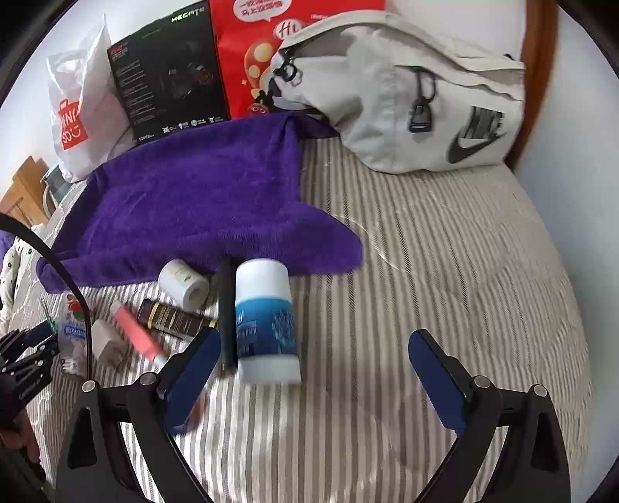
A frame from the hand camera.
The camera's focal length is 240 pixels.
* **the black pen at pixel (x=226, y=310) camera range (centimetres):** 14.5
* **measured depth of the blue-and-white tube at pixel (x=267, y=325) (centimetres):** 12.4
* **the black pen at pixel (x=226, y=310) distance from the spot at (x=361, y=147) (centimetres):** 20.9
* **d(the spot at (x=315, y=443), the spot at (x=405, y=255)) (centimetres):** 15.6
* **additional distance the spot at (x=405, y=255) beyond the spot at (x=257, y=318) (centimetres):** 6.0
